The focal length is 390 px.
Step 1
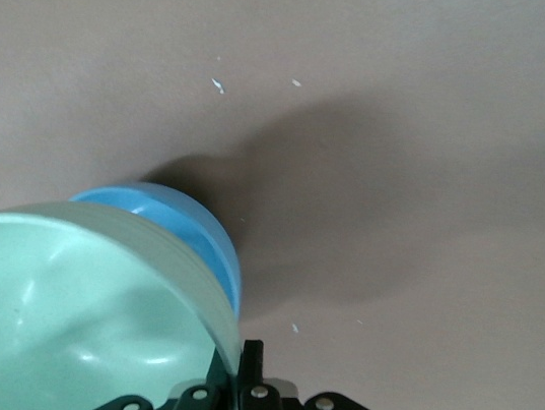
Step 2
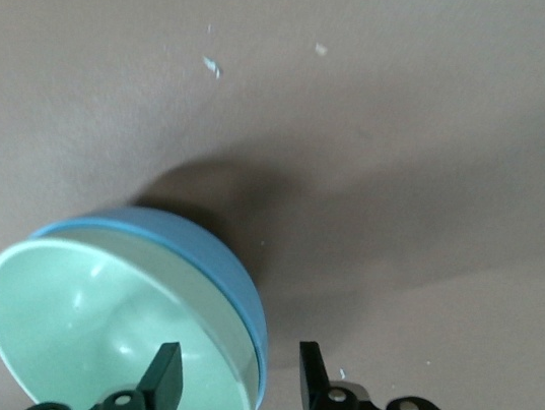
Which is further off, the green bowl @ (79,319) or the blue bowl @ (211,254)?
green bowl

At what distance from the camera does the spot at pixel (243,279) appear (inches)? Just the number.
6.9

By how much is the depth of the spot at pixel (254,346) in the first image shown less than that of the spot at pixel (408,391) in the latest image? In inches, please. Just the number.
2.9

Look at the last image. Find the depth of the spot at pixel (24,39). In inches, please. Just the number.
7.5

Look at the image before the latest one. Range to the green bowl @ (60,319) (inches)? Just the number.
7.2

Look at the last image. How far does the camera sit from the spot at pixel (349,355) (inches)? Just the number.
8.8

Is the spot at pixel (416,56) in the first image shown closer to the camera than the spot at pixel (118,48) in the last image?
No

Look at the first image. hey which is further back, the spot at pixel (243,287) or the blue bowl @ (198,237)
spot at pixel (243,287)

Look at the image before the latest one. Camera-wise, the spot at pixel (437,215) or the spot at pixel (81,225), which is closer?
spot at pixel (81,225)

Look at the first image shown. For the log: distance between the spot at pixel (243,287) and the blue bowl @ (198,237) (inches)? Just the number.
3.1

